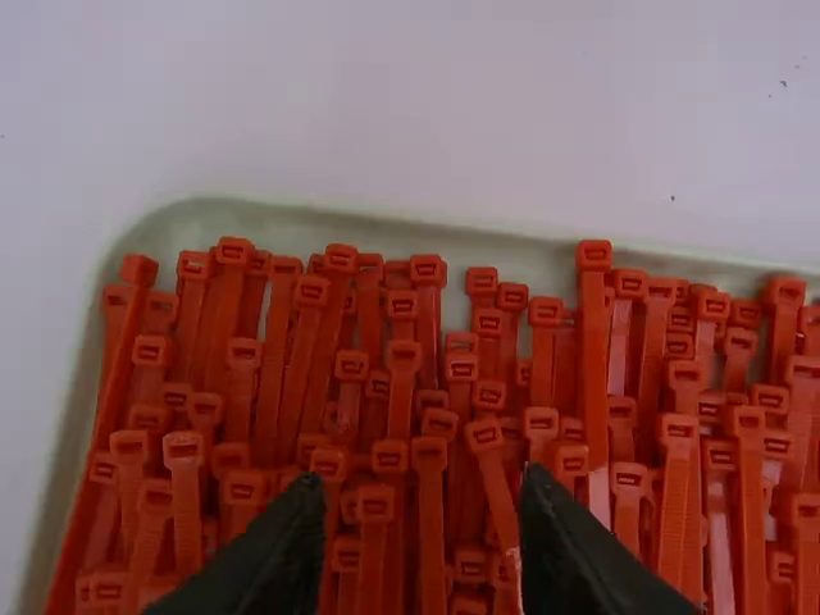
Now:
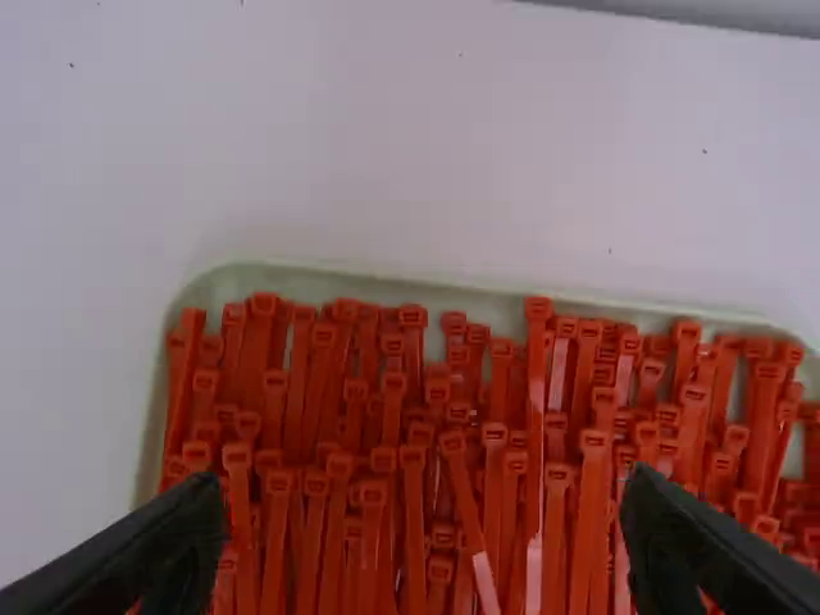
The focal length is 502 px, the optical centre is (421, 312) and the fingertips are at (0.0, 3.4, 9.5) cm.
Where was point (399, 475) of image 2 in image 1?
[411, 481]
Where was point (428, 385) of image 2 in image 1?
[449, 359]
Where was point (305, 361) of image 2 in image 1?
[286, 328]
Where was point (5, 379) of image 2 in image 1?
out of view
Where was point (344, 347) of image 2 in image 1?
[337, 308]
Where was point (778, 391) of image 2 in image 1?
out of view
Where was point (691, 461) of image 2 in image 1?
[805, 464]
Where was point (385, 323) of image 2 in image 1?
[391, 278]
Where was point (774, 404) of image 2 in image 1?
out of view
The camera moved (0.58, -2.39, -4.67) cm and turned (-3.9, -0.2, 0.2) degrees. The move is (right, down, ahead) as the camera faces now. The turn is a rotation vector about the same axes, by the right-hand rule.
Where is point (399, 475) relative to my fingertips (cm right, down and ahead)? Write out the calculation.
In image 1: (411, 481)
Lens distortion: small
With the camera's turn undone = (411, 481) rotated by (3.9, 0.2, -0.2) degrees = (413, 444)
Parallax in y = 444 - 475 = -31 px
Pixels from centre = 444 - 312 = 132 px
Depth = (focal length × move down - pixels from centre × move ahead) / parallax = (502 × (-2.39) - 132 × (-4.67)) / (-31) = (-1199.78 - (-616.44)) / (-31) = -583.34 / (-31) = 18.8 cm
Right of the camera = (x - centre x) × depth / focal length = (399 - 421) × 18.8 / 502 = -0.8 cm
Down from the camera = (y - centre y) × depth / focal length = (475 - 312) × 18.8 / 502 = 6.1 cm
From the fingertips = (right, down, depth) - fingertips = (-0.8, 6.1, 18.8) - (0.0, 3.4, 9.5) = (-0.8, 2.7, 9.3) cm
Between the fingers? no
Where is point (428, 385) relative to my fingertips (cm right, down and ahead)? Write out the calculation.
In image 1: (449, 359)
Lens distortion: small
With the camera's turn undone = (449, 359) rotated by (3.9, 0.2, -0.2) degrees = (451, 325)
Parallax in y = 325 - 385 = -60 px
Pixels from centre = 325 - 312 = 13 px
Depth = (focal length × move down - pixels from centre × move ahead) / parallax = (502 × (-2.39) - 13 × (-4.67)) / (-60) = (-1199.78 - (-60.71)) / (-60) = -1139.07 / (-60) = 19.0 cm
Right of the camera = (x - centre x) × depth / focal length = (428 - 421) × 19.0 / 502 = 0.3 cm
Down from the camera = (y - centre y) × depth / focal length = (385 - 312) × 19.0 / 502 = 2.8 cm
From the fingertips = (right, down, depth) - fingertips = (0.3, 2.8, 19.0) - (0.0, 3.4, 9.5) = (0.3, -0.6, 9.5) cm
Between the fingers? no
